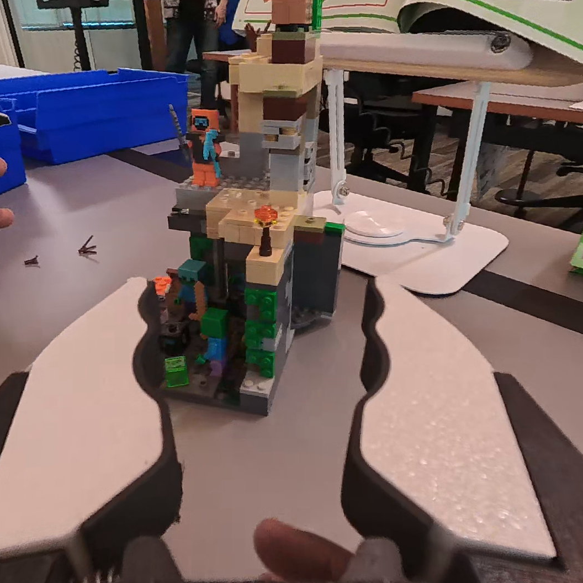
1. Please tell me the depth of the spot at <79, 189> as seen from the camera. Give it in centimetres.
56.3 cm
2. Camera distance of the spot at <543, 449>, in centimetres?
7.6 cm
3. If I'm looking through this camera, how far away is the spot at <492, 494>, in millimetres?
68 mm
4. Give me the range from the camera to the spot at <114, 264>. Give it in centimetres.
39.3 cm
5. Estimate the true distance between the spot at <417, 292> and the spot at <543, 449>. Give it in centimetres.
29.7 cm
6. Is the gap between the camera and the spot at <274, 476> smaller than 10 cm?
No
